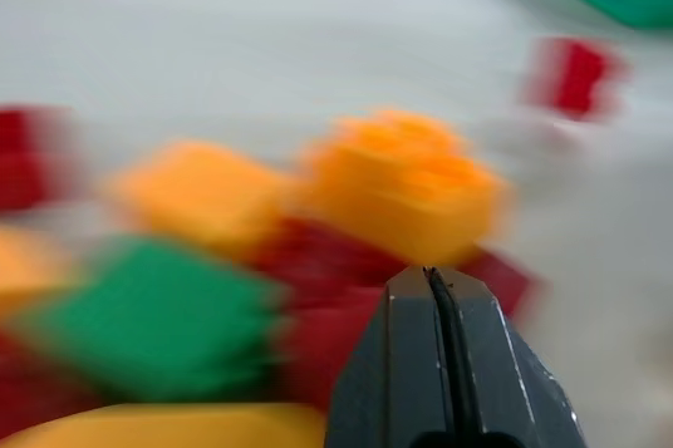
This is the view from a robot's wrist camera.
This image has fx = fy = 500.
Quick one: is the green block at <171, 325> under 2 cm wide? No.
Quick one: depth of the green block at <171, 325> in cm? Measured from the camera, the green block at <171, 325> is 11.0 cm away.
